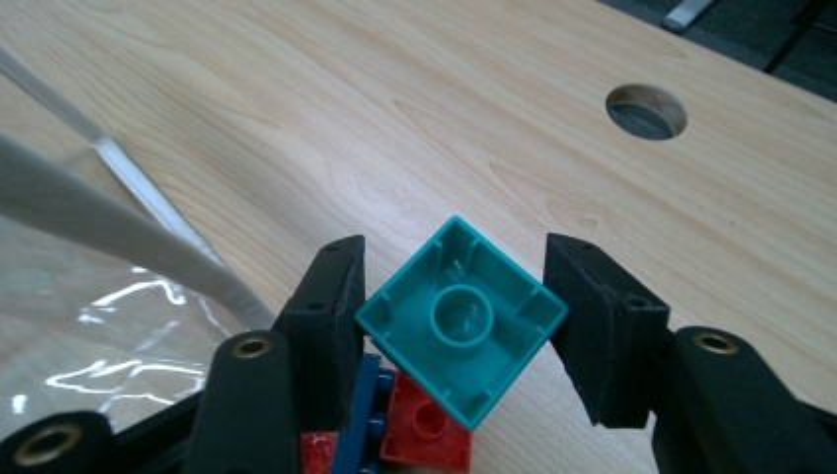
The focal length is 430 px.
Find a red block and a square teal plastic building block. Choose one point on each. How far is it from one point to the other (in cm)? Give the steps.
Red block: at (425, 439), depth ≈ 15.2 cm
Square teal plastic building block: at (460, 318), depth ≈ 9.0 cm
Gap across the image ≈ 5.5 cm
Depth gap = 15.2 - 9.0 = 6.2 cm
Total distance = √(gap across the image² + depth gap²) = √(5.5² + 6.2²) = 8.3 cm
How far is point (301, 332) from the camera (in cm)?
7.1
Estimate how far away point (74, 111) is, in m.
0.25
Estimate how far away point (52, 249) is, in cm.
21.5
